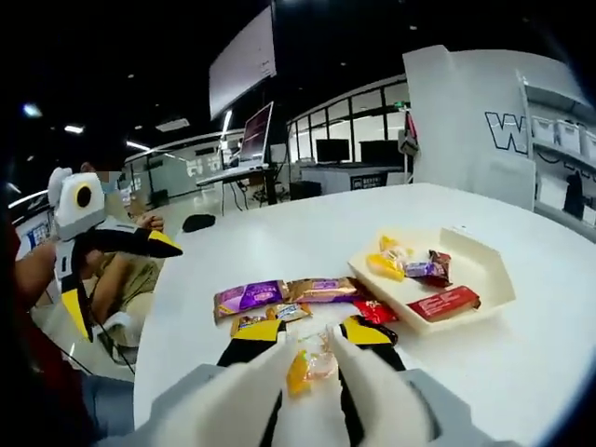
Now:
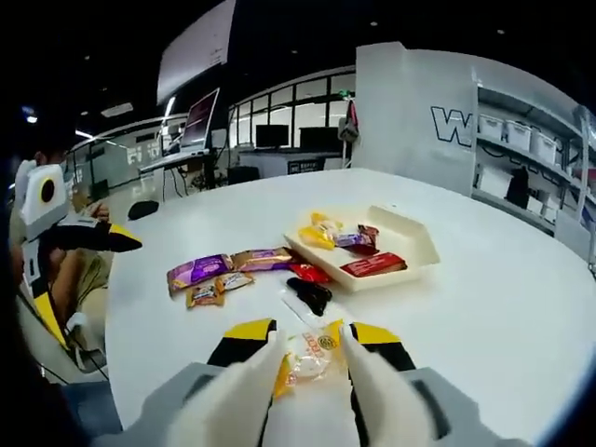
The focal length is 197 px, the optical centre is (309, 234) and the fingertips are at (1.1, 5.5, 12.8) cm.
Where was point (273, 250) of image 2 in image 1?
[336, 280]
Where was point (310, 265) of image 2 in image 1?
[377, 302]
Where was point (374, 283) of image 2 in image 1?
[446, 325]
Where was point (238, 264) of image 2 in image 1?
[295, 294]
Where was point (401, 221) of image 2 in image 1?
[476, 247]
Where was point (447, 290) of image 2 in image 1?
[523, 334]
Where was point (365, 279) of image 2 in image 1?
[438, 324]
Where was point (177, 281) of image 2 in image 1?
[223, 307]
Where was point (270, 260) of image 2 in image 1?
[332, 292]
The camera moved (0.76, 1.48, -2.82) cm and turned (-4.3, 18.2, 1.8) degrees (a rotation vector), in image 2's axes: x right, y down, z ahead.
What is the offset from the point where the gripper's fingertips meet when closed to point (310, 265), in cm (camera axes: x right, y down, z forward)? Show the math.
In image 1: (377, 302)
Lens distortion: too large to triangulate
Estimated depth: about 21.2 cm
Right of the camera = (x - centre x) * depth / focal length = (310 - 309) * 21.2 / 197 = 0.1 cm
Down from the camera = (y - centre y) * depth / focal length = (265 - 234) * 21.2 / 197 = 3.3 cm
From the fingertips = (right, down, depth) - fingertips = (0.1, 3.3, 21.2) - (1.1, 5.5, 12.8) = (-1.0, -2.2, 8.4) cm
Is that point where the fingertips would close? no
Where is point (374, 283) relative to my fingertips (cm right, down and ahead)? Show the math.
In image 1: (446, 325)
Lens distortion: too large to triangulate
Estimated depth: about 18.3 cm
Right of the camera: about 6.4 cm
Down from the camera: about 4.9 cm
From the fingertips = (right, down, depth) - fingertips = (6.4, 4.9, 18.3) - (1.1, 5.5, 12.8) = (5.3, -0.6, 5.5) cm
Is that point where the fingertips would close? no
